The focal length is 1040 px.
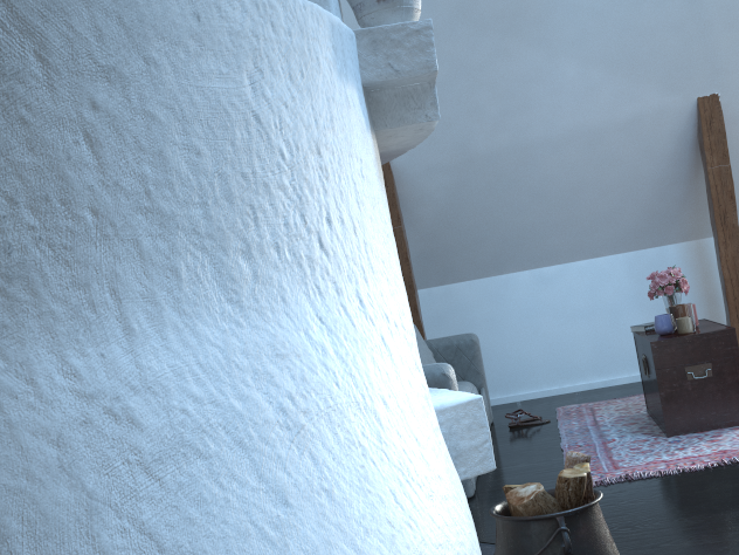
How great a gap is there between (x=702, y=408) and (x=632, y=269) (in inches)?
100

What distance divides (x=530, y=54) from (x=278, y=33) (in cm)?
476

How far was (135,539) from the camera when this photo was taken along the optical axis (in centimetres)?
139

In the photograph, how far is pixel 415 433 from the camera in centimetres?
204

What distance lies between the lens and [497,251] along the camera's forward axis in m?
7.56

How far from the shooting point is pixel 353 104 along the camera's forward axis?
2323mm

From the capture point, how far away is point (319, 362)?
1.84 metres

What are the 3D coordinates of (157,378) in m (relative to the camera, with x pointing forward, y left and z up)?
(1.57, 0.32, -0.15)

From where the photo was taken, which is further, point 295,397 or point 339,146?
point 339,146

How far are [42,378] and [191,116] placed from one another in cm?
53

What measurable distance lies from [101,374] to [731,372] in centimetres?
422

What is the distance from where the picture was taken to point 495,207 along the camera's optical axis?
288 inches

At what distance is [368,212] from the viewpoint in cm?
229

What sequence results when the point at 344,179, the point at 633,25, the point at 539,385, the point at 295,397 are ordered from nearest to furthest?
the point at 295,397 → the point at 344,179 → the point at 633,25 → the point at 539,385

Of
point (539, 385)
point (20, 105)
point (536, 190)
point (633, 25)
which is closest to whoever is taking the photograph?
point (20, 105)

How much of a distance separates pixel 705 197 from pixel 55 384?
6.45 m

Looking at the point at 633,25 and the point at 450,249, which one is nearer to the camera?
the point at 633,25

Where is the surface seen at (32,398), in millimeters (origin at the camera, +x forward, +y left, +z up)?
(1462, 469, -169)

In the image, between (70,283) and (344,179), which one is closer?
(70,283)

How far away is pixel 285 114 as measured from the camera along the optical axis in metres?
1.99

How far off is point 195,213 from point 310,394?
36cm

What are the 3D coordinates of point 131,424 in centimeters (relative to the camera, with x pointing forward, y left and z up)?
(151, 34, -21)

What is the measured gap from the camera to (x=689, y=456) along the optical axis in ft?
15.2
